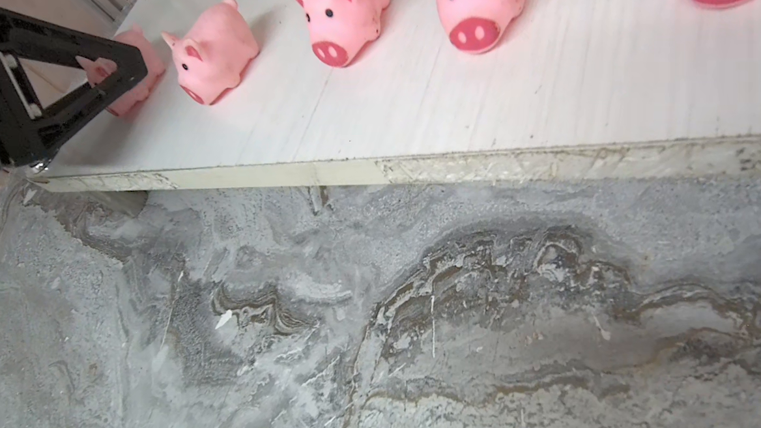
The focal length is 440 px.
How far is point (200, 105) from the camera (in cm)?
24.4
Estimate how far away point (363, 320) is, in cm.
21.7
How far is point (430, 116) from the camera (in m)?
0.161
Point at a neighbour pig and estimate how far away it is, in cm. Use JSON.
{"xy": [216, 49], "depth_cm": 21.8}
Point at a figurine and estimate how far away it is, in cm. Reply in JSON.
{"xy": [99, 68], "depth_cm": 24.5}
